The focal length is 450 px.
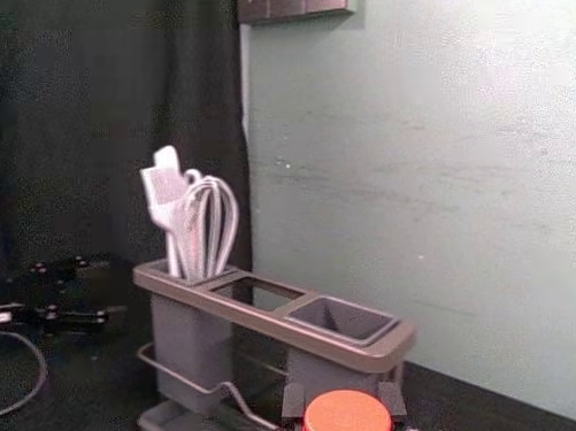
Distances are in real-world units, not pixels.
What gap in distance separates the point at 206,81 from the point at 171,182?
632 millimetres

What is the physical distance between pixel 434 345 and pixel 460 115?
1.408 feet

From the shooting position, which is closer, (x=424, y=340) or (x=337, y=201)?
(x=424, y=340)

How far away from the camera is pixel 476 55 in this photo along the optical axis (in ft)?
2.345

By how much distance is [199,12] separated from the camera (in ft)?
3.003

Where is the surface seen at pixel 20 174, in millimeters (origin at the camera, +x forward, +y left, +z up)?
(811, 466, 72)

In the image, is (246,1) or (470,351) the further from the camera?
(246,1)

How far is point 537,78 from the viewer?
2.188 feet

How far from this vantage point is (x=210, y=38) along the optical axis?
3.072 ft

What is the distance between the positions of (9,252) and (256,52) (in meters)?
0.620

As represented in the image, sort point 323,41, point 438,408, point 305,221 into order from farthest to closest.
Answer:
point 305,221 → point 323,41 → point 438,408

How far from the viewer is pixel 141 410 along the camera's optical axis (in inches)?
17.73

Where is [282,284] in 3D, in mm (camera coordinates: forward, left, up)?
(364, 4, -56)

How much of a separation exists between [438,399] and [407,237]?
409 millimetres

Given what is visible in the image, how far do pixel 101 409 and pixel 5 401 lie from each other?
0.105m

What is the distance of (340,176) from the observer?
2.996 ft

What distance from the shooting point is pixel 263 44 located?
3.191 feet

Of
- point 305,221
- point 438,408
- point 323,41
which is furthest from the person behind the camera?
point 305,221

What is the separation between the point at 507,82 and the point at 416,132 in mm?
167

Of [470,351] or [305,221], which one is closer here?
[470,351]

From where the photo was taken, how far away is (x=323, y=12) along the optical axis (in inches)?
32.55

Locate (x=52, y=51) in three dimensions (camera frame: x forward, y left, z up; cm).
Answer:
(79.3, 39.8, 27.8)

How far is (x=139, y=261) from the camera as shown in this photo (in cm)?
98.5
